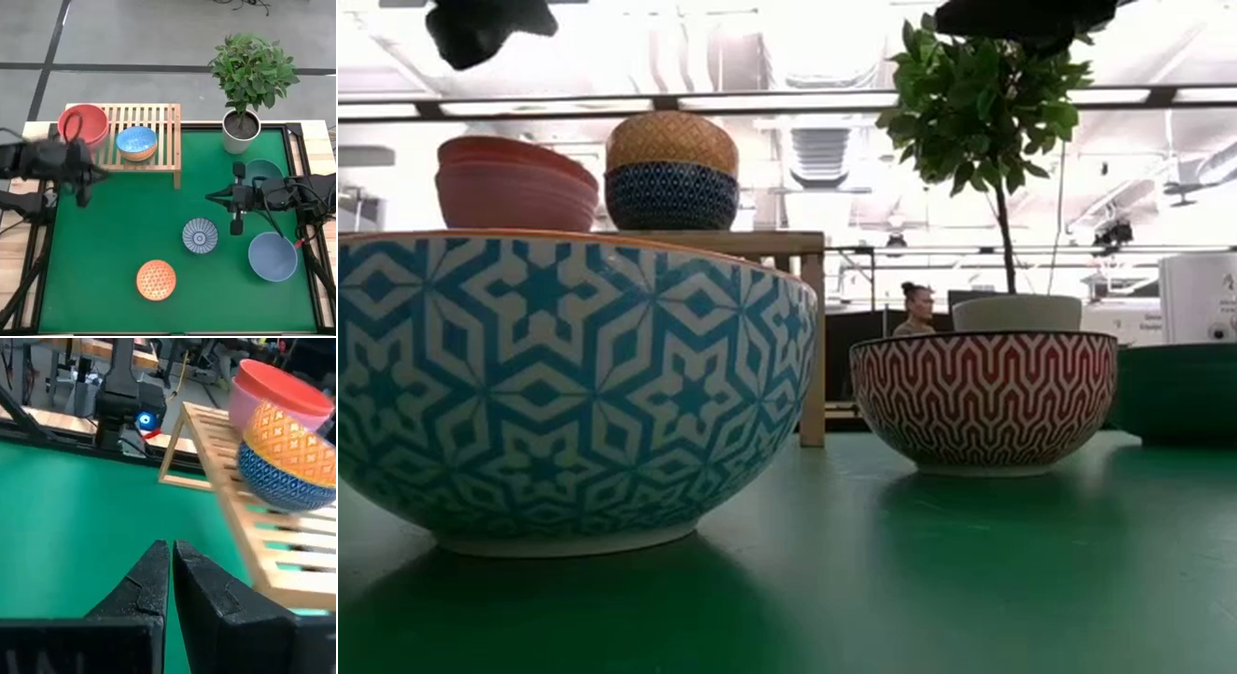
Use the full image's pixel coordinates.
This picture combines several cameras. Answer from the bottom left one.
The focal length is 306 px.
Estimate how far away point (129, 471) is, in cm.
63.9
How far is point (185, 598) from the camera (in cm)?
8.7
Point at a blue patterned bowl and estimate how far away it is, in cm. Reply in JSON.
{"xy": [289, 483], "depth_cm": 28.0}
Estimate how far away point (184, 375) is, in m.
4.257
